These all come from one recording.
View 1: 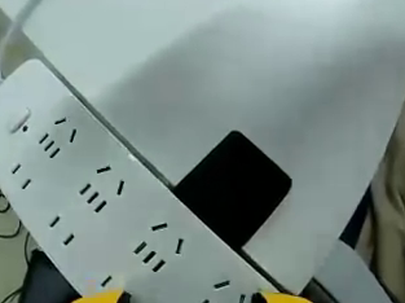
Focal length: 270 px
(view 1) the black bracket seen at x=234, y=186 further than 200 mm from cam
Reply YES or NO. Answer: NO
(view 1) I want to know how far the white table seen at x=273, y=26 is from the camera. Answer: Relative to the camera, the white table seen at x=273, y=26 sits at a depth of 214 mm.
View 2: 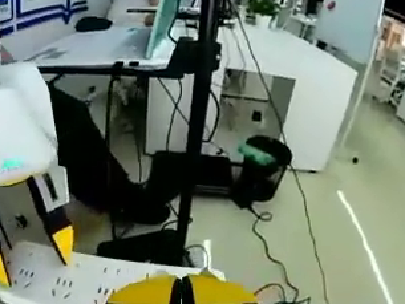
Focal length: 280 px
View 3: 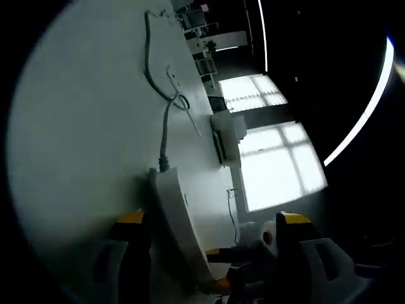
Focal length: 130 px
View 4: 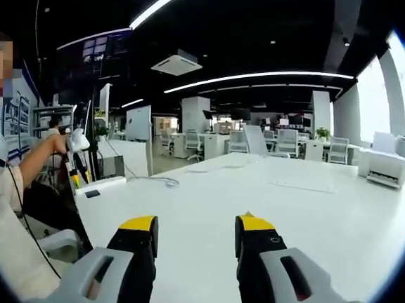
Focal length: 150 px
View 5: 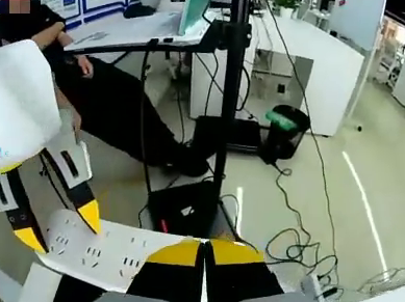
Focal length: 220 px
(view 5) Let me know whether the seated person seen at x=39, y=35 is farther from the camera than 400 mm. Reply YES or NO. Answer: YES
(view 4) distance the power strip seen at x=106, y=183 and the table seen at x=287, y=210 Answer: Between the power strip seen at x=106, y=183 and the table seen at x=287, y=210, the distance is 617 mm.
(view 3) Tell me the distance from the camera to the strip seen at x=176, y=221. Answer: The strip seen at x=176, y=221 lies at roughly 125 mm from the camera.
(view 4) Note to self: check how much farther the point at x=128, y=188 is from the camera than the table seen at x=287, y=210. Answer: The camera's distance to the point at x=128, y=188 is greater than its distance to the table seen at x=287, y=210 by 144 mm.
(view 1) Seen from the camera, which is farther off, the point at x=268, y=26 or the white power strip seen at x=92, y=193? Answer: Comparing the white power strip seen at x=92, y=193 and the point at x=268, y=26, the more distant object is the point at x=268, y=26.
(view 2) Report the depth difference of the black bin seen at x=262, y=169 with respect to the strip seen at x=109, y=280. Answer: How much farther the black bin seen at x=262, y=169 is than the strip seen at x=109, y=280 from the camera: 1166 mm.
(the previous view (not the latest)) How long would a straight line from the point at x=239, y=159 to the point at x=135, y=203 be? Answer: A string stretched from the point at x=239, y=159 to the point at x=135, y=203 would measure 769 mm.
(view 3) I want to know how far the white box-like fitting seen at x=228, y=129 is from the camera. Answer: The white box-like fitting seen at x=228, y=129 is at a depth of 932 mm.
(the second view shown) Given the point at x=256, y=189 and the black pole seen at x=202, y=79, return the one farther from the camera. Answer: Between the point at x=256, y=189 and the black pole seen at x=202, y=79, the greater distance from the camera belongs to the point at x=256, y=189.
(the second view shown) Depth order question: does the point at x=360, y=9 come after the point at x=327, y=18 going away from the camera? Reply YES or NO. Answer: NO
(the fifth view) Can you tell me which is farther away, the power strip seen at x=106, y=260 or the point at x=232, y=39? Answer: Comparing the point at x=232, y=39 and the power strip seen at x=106, y=260, the more distant object is the point at x=232, y=39.
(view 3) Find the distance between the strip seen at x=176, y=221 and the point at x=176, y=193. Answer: The distance of the strip seen at x=176, y=221 from the point at x=176, y=193 is about 31 mm.
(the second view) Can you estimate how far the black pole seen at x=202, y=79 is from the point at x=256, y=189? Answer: Straight-line distance, the point at x=256, y=189 to the black pole seen at x=202, y=79: 1015 mm.
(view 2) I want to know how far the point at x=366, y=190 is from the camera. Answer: From the lens, the point at x=366, y=190 is about 1757 mm away.
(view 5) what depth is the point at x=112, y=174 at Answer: The point at x=112, y=174 lies at roughly 1279 mm from the camera.
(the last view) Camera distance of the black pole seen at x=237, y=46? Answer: The distance from the camera to the black pole seen at x=237, y=46 is 467 mm.
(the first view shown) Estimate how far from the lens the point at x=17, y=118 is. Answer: The point at x=17, y=118 is at a depth of 143 mm.
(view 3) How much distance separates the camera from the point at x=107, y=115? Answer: The distance from the camera to the point at x=107, y=115 is 103 mm.
